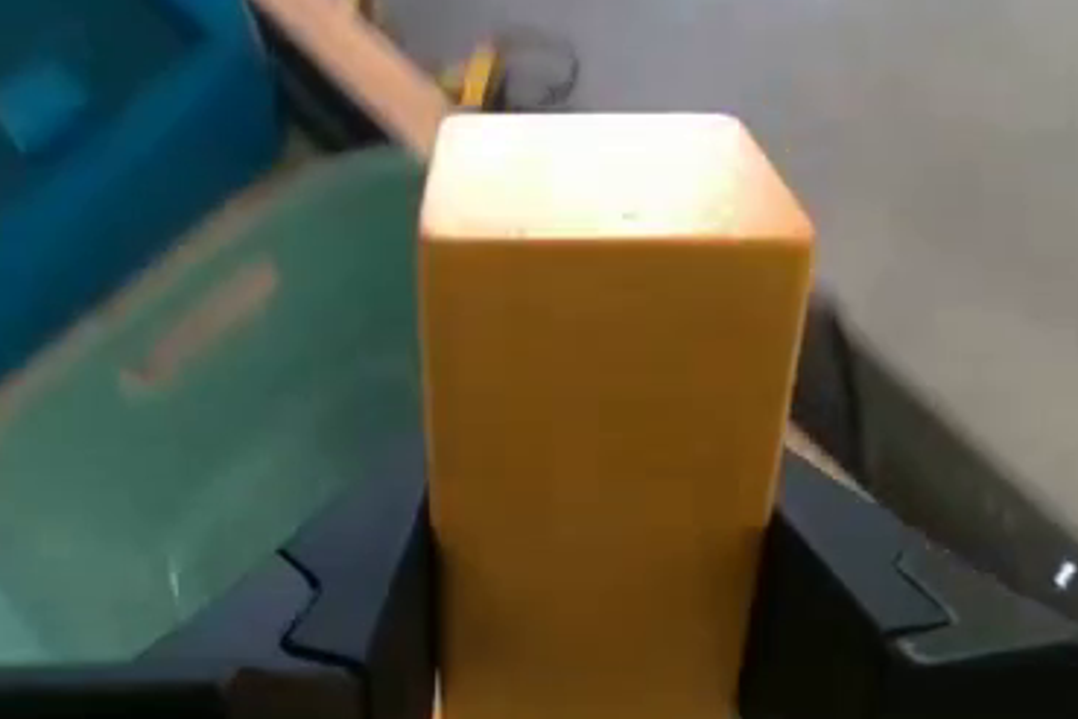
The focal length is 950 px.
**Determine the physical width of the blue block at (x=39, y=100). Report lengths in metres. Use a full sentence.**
From the image, the width of the blue block at (x=39, y=100) is estimated at 0.030 m.

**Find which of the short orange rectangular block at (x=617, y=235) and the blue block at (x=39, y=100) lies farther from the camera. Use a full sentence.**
Of the short orange rectangular block at (x=617, y=235) and the blue block at (x=39, y=100), the one with the larger depth is the blue block.

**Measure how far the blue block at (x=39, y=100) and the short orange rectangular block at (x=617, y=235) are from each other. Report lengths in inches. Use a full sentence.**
A string stretched from the blue block at (x=39, y=100) to the short orange rectangular block at (x=617, y=235) would measure 12.2 in.

